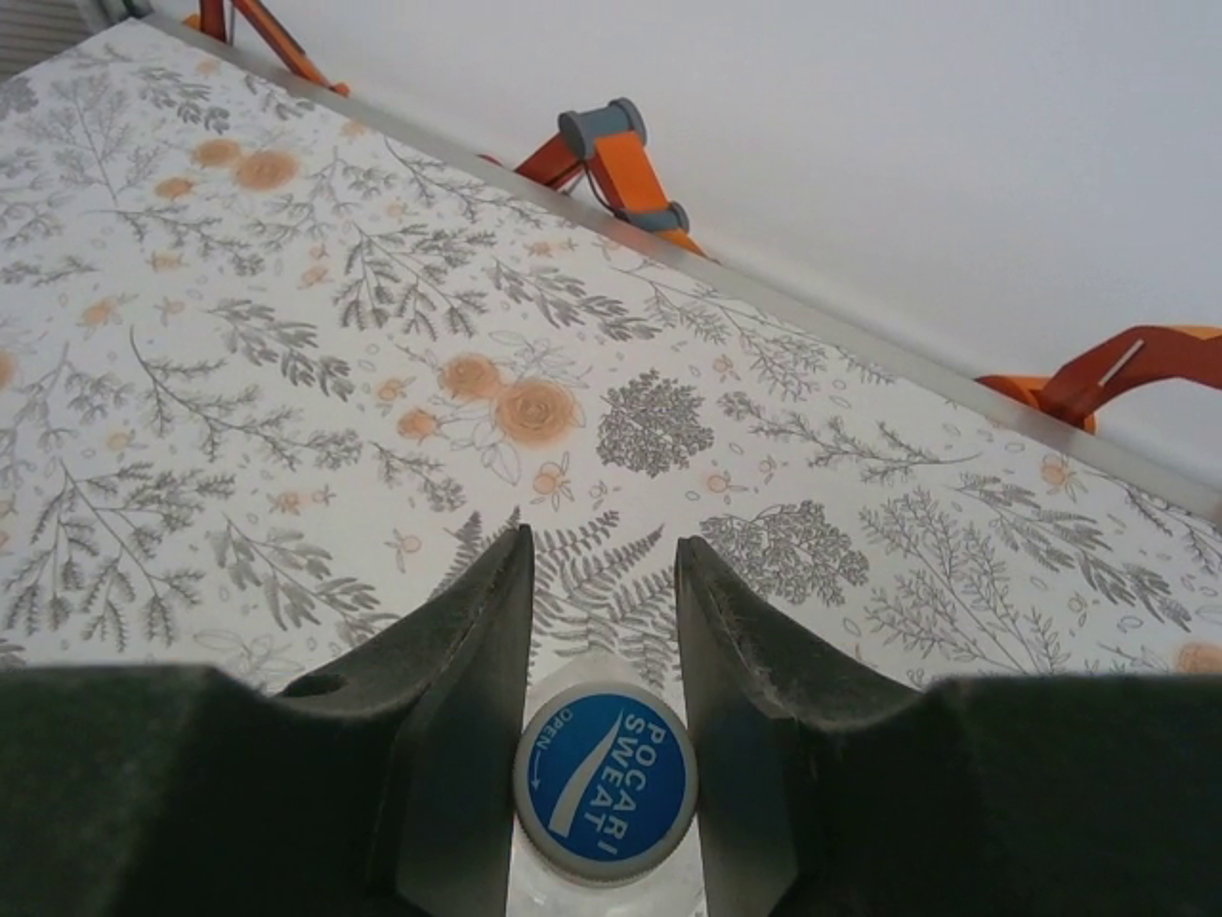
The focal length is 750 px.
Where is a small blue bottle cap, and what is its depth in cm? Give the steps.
Pixel: (604, 765)
Edges: (514, 782), (695, 782)
Span in the image = 695 − 514 = 181 px
Actual span ≈ 2.5 cm
Depth = focal length × actual span ÷ span in the image = 750 × 2.5 ÷ 181 = 10.4 cm
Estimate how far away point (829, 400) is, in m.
0.386
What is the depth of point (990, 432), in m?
0.377
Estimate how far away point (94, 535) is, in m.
0.338
